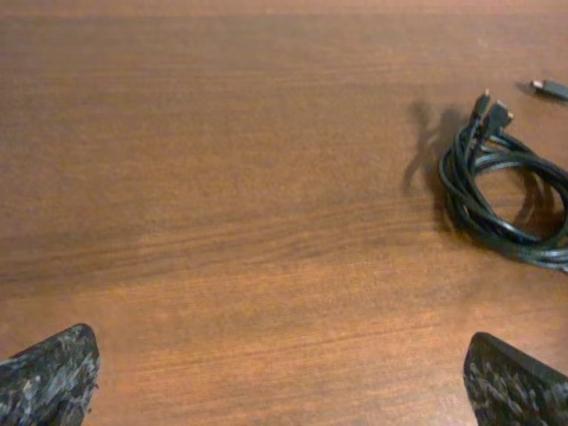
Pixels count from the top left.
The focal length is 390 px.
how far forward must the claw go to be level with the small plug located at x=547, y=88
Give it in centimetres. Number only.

33.2

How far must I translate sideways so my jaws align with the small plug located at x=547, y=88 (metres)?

0.261 right

